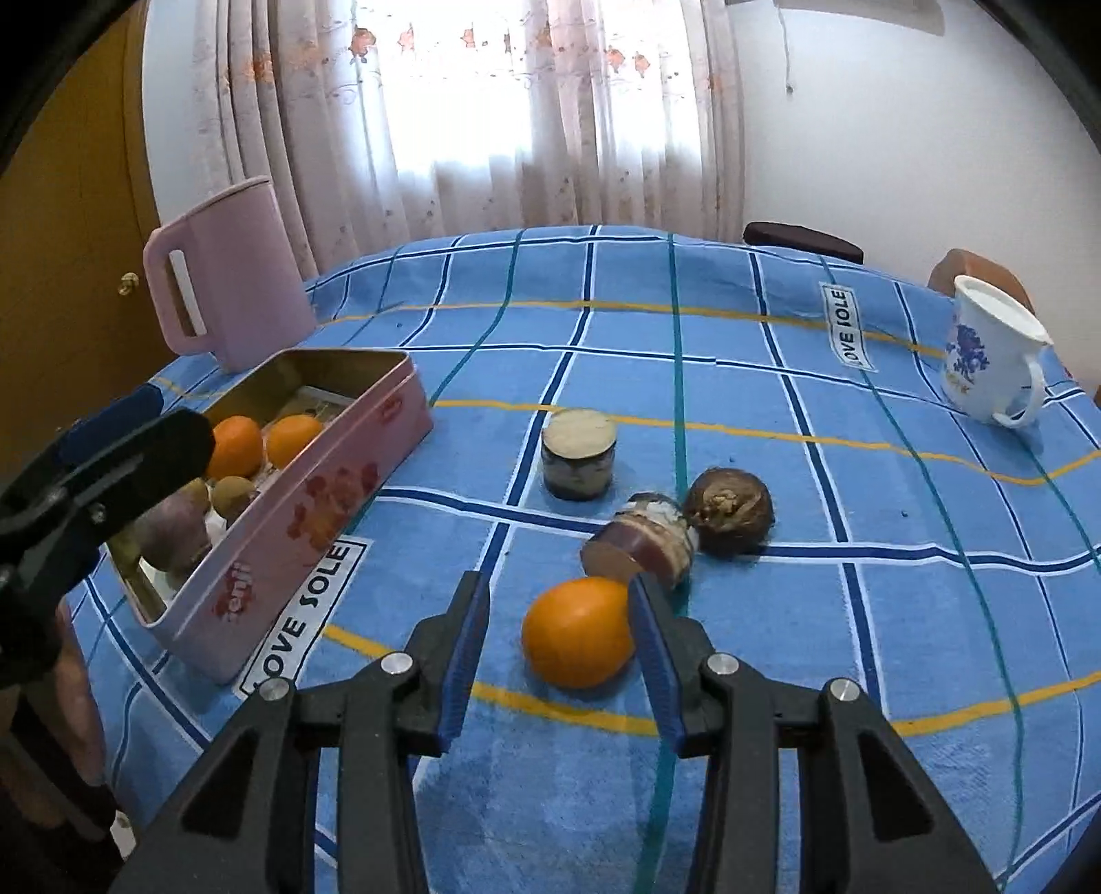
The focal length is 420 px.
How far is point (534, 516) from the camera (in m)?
0.186
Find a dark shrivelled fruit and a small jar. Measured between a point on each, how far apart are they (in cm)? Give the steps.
Dark shrivelled fruit: at (728, 504), depth: about 15.1 cm
Small jar: at (647, 535), depth: about 13.4 cm
Offset in the image plane: about 3.7 cm
Depth offset = 15.1 - 13.4 = 1.7 cm
Straight-line distance = sqrt(offset in the image plane^2 + depth offset^2) = sqrt(3.7^2 + 1.7^2) = 4.1 cm
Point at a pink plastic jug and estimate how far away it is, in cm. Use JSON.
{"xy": [250, 296], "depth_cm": 34.3}
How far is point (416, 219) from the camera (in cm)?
97.5
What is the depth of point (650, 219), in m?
1.555
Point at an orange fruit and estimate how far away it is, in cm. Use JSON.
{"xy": [575, 635], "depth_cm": 11.4}
